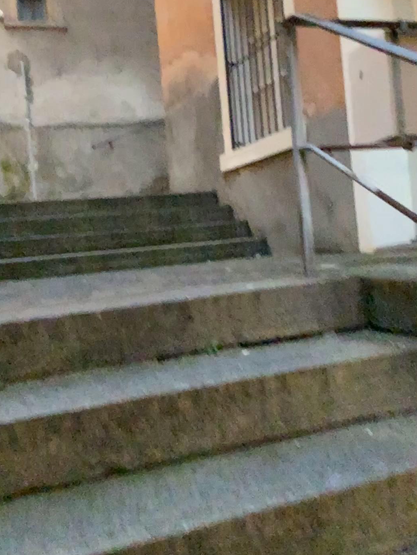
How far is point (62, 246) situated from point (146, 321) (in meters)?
3.18

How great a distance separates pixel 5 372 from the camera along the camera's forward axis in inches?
65.1

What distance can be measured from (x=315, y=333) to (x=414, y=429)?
0.44 metres

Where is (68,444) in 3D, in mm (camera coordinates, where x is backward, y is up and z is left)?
(-1414, -361, 303)

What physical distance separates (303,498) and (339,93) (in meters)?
3.45

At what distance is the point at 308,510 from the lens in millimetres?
1292

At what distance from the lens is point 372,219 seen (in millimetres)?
3660

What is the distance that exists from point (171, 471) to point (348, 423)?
0.51m

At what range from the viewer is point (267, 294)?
1.95 metres

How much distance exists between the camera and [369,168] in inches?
148

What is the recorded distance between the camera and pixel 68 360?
172cm

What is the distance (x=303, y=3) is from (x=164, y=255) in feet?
6.66

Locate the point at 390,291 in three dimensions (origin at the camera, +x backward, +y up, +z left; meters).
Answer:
(-1.99, -0.04, -0.56)

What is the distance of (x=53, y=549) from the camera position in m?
1.14

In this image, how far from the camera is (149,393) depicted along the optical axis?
156 centimetres

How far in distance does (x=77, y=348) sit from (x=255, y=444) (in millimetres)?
527

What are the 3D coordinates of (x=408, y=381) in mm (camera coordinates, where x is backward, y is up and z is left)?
(-1746, -278, -536)

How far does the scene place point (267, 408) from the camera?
1598 mm
